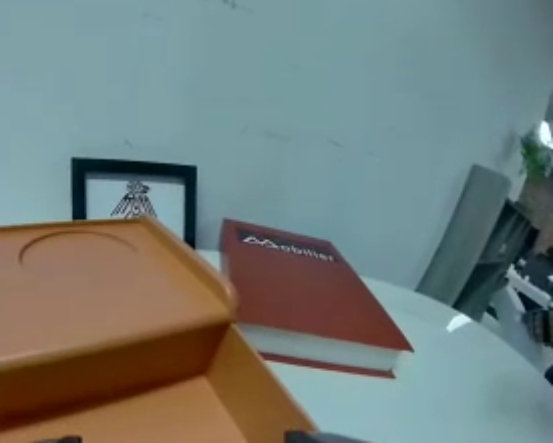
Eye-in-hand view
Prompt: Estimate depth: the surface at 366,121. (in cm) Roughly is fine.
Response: 58 centimeters

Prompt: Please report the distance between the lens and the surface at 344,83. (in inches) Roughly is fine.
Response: 20 inches

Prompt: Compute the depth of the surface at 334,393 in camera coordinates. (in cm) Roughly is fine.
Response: 23 centimeters

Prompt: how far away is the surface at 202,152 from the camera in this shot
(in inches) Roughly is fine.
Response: 15 inches

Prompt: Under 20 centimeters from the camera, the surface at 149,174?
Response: no

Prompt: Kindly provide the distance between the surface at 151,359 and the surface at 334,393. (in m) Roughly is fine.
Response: 0.16 meters

